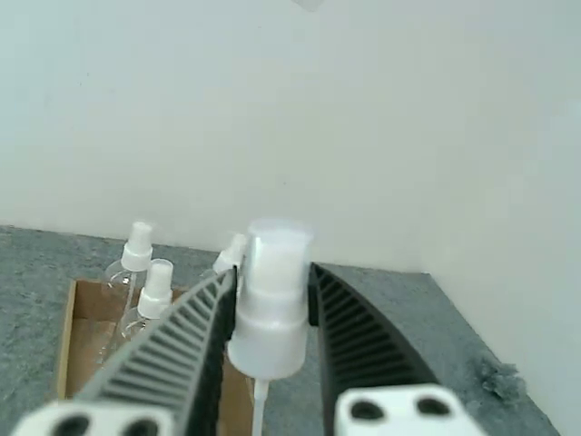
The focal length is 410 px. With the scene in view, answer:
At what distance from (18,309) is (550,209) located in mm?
737

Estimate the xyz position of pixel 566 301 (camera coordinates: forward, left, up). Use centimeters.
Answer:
(58.8, -40.1, -11.9)

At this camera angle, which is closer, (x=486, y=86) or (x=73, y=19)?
(x=73, y=19)

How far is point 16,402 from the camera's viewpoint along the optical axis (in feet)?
1.219

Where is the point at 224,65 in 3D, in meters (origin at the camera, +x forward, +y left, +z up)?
(0.501, 0.072, 0.183)

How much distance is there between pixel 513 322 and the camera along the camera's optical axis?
0.674m

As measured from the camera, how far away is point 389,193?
2.335ft

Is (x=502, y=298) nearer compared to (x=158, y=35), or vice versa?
(x=158, y=35)

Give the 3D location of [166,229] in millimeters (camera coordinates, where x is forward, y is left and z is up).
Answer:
(648, 184, -19)

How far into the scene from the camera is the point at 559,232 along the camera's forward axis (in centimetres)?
62.6

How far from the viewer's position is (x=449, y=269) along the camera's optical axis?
0.797 m

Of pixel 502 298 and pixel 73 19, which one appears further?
pixel 502 298

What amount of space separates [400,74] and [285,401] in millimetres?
433

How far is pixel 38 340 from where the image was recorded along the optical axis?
42.4cm

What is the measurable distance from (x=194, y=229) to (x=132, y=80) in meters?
0.244

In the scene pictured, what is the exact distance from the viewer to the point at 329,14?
496mm

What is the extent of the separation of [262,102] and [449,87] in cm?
27.2

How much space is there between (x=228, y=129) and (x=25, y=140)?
0.246 m

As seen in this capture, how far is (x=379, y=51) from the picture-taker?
53.2 centimetres

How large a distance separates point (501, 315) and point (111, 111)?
0.673 metres

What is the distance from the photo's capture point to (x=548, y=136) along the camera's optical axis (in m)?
0.659
